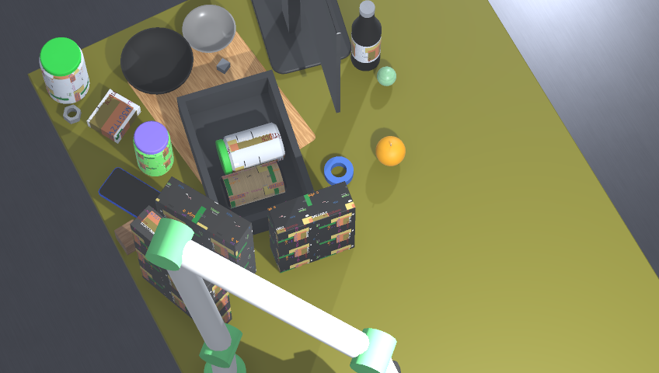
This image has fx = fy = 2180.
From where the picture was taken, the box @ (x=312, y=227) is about 13.5 feet away.
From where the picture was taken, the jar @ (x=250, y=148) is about 14.1 feet away.
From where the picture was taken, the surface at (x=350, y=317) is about 14.0 feet away.
